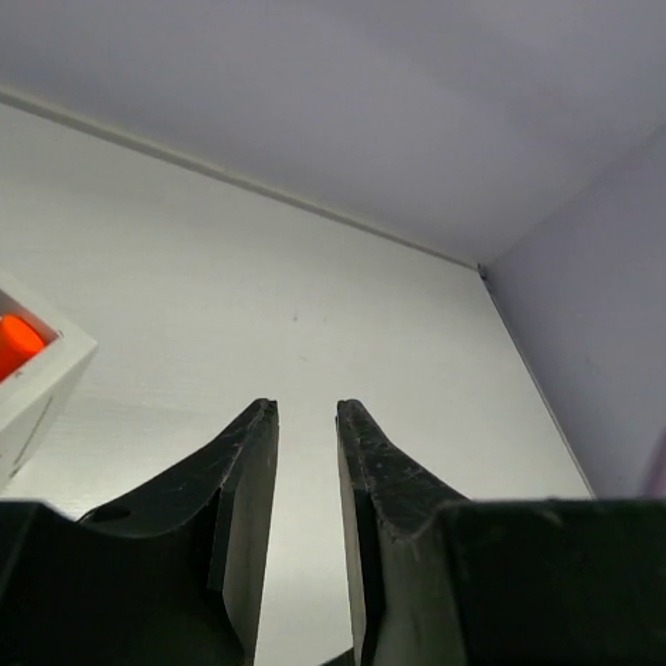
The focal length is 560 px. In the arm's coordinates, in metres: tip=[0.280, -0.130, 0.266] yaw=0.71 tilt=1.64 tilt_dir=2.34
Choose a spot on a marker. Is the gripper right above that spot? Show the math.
Marker: pixel (13, 343)
Going straight down, the gripper lands at: (45, 646)
Gap right in the image ≈ -0.078 m
Gap up in the image ≈ 0.087 m
Image right, in the arm's axes = (cos(yaw), sin(yaw)) = (cos(0.71), sin(0.71)) = (0.758, 0.652)
Image up, in the arm's axes = (-sin(yaw), cos(yaw)) = (-0.652, 0.758)
Move = gap right × image right + gap up × image up = -0.078 × (0.758, 0.652) + 0.087 × (-0.652, 0.758) = (-0.116, 0.015) m
Goal = tip + move = (0.280, -0.130) + (-0.116, 0.015) = (0.164, -0.115) m
Length of the move = √((-0.116)² + 0.015²) = 0.117 m
Lined up (within 0.02 m)? 0.117 ≥ 0.02, so no
